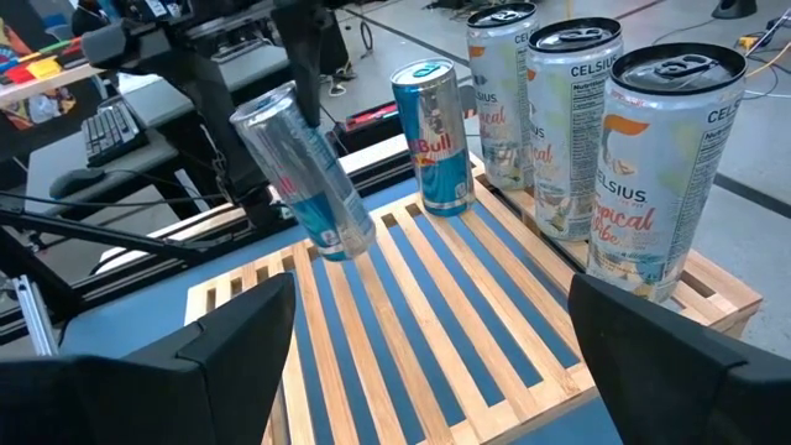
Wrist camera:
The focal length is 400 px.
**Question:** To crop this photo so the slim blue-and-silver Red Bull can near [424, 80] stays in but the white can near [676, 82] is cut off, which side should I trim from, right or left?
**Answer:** Right.

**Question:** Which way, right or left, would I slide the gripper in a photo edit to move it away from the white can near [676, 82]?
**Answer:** Left.

